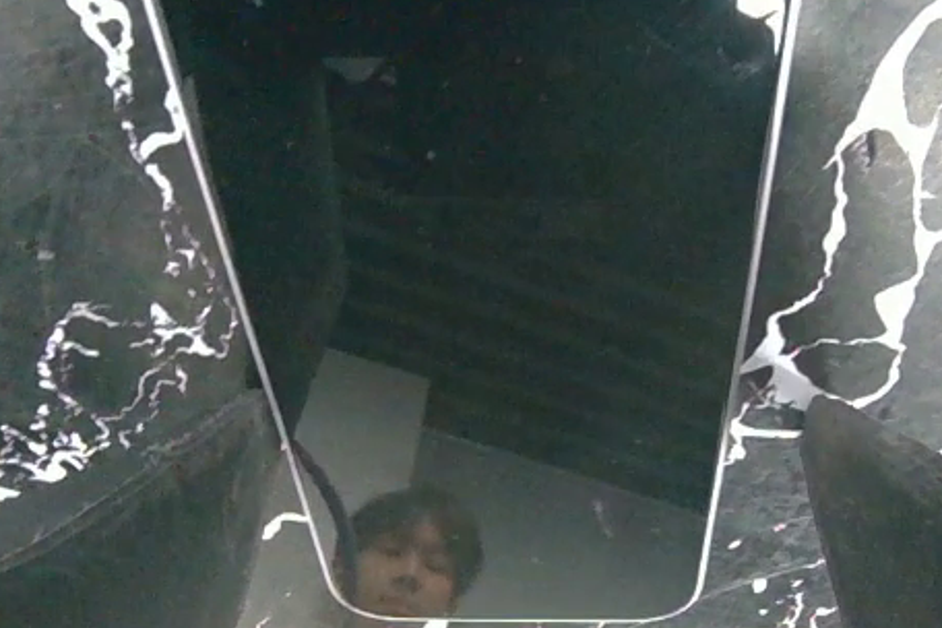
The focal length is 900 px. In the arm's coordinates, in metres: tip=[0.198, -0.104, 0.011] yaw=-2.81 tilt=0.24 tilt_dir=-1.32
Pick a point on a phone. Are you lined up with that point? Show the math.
Phone: at (467, 178)
Going straight down, the gripper lands at: (538, 414)
Error right in the image ≈ -0.009 m
Error up in the image ≈ 0.047 m
Image right, in the arm's axes = (cos(yaw), sin(yaw)) = (cos(-2.81), sin(-2.81)) = (-0.946, -0.326)
Image up, in the arm's axes = (-sin(yaw), cos(yaw)) = (0.326, -0.946)
Move = error right × image right + error up × image up = -0.009 × (-0.946, -0.326) + 0.047 × (0.326, -0.946) = (0.024, -0.042) m
Goal = tip + move = (0.198, -0.104) + (0.024, -0.042) = (0.222, -0.146) m
Length of the move = √(0.024² + (-0.042)²) = 0.048 m
Lined up (within 0.02 m)? 0.048 ≥ 0.02, so no
